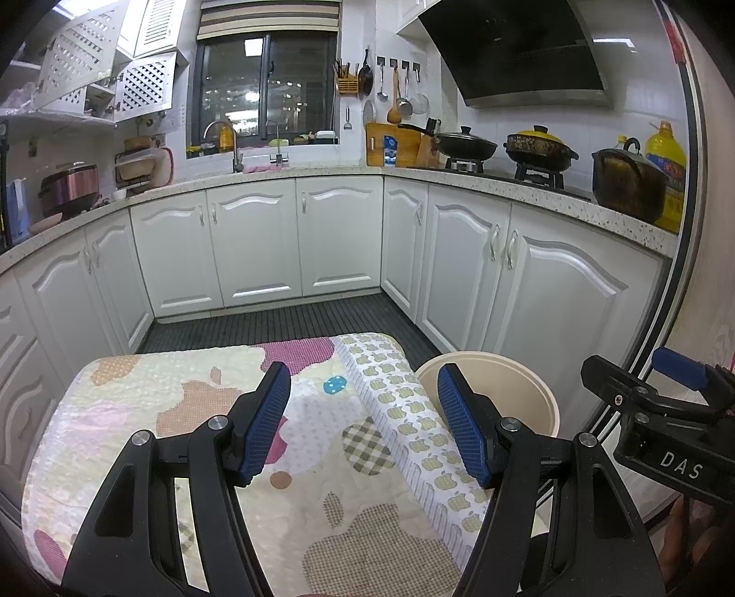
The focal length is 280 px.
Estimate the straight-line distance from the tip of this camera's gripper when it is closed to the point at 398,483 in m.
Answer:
0.173

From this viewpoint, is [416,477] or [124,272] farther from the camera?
[124,272]

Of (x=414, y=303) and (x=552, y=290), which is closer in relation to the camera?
(x=552, y=290)

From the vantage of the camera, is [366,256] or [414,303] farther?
[366,256]

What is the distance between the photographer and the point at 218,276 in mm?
1365

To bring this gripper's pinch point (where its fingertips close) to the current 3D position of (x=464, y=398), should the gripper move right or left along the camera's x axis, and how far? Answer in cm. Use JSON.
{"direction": "right", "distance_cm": 3.6}

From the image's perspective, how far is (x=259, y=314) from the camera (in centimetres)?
149.6

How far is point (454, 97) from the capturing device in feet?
4.610

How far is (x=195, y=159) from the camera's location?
1466 mm

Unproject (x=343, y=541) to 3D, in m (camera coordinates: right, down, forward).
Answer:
(-0.017, 0.202, 0.173)

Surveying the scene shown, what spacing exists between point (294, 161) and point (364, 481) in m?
1.886

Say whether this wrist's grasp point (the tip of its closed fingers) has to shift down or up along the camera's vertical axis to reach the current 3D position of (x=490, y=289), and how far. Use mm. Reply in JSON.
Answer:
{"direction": "up", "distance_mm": 69}

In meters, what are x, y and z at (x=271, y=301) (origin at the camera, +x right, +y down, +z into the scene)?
(-0.518, 0.007, 1.532)

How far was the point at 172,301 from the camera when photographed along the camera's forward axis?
4.343 ft

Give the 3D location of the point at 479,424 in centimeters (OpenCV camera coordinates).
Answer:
(3.6, 3.9, 7.7)

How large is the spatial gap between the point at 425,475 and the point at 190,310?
154.2 centimetres

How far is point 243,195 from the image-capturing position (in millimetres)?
1229

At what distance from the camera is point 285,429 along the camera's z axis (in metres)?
0.284

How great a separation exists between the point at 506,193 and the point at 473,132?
108.5 centimetres

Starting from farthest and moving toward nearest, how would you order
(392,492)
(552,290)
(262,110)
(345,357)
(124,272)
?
(262,110)
(124,272)
(552,290)
(345,357)
(392,492)

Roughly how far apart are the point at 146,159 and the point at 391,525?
200.8 cm

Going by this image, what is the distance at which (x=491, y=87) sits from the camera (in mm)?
1008

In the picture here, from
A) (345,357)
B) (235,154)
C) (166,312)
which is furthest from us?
(235,154)

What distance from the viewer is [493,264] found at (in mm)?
773

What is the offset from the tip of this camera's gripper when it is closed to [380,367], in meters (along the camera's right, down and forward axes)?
(0.023, 0.056, 0.248)

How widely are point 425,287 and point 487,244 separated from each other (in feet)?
1.439

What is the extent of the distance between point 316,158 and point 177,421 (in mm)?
1850
